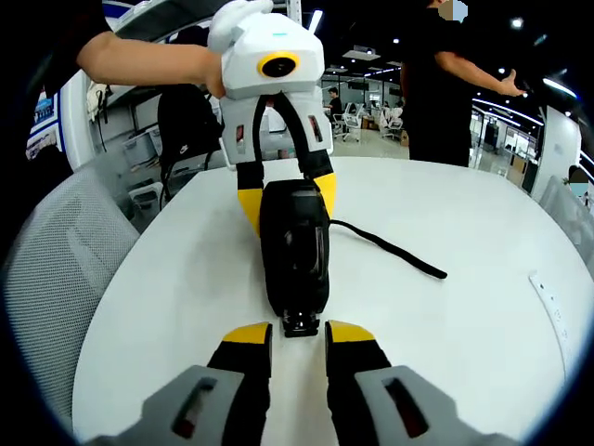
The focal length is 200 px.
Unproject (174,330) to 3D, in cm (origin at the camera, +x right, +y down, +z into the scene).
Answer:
(-11.0, 8.7, 12.8)

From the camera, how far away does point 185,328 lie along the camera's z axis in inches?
5.19

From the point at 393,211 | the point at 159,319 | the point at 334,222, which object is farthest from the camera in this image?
the point at 393,211

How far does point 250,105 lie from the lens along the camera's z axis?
0.439 ft

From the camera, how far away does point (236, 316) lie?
0.14m

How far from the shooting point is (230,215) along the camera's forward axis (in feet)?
0.89

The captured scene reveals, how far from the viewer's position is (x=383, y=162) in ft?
1.46

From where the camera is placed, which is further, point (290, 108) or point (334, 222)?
point (334, 222)

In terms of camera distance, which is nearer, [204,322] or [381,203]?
[204,322]

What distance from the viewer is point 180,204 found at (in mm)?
311

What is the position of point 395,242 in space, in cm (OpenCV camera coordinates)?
(11.0, 1.5, 20.8)

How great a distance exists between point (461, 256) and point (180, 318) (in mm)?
311

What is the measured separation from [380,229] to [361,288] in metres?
0.10

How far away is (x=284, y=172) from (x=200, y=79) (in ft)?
0.88

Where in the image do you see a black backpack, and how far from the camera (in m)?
(186, 125), 0.772 m

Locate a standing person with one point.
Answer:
(436,94)

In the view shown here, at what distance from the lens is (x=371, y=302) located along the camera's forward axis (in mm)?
151

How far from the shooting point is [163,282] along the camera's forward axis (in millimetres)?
171

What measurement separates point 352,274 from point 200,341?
0.15 meters
